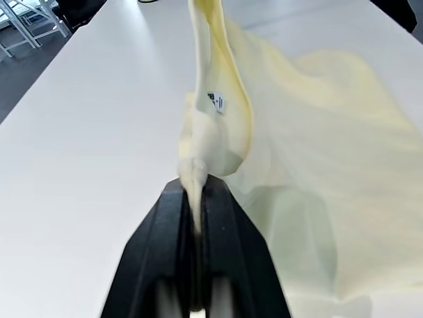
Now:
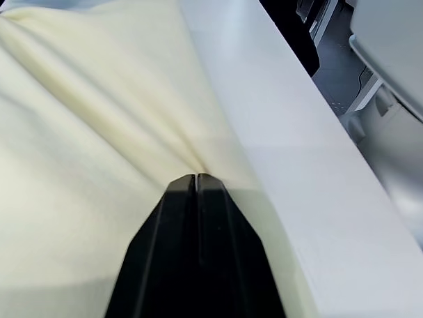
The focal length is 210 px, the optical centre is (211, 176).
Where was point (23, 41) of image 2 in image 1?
[269, 123]
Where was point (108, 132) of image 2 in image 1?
[361, 172]
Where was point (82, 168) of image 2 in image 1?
[364, 195]
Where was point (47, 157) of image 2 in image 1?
[343, 193]
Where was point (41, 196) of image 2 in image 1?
[354, 213]
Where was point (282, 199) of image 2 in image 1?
out of view
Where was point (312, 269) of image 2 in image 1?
out of view
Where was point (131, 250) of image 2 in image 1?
on the gripper
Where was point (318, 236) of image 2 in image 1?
out of view
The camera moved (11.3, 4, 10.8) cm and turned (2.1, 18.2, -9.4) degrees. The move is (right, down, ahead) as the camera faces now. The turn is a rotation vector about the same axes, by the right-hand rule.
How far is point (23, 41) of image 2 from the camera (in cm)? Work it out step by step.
Same point in image 1: (269, 123)
Lens distortion: small
Without the rotation = (269, 123) rotated by (-2.1, -18.2, 9.4) degrees = (208, 137)
Parallax in x = 208 − 23 = 185 px
Pixels from centre = 208 − 211 = -3 px
Depth = (focal length × move right − pixels from centre × move ahead) / parallax = (210 × 11.3 − (-3) × 10.8) / 185 = (2373 − (-32.4)) / 185 = 2405.4 / 185 = 13.0 cm
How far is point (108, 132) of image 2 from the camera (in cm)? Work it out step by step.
Same point in image 1: (361, 172)
Lens distortion: small
Without the rotation = (361, 172) rotated by (-2.1, -18.2, 9.4) degrees = (275, 196)
Parallax in x = 275 − 108 = 167 px
Pixels from centre = 275 − 211 = 64 px
Depth = (focal length × move right − pixels from centre × move ahead) / parallax = (210 × 11.3 − 64 × 10.8) / 167 = (2373 − 691.2) / 167 = 1681.8 / 167 = 10.1 cm
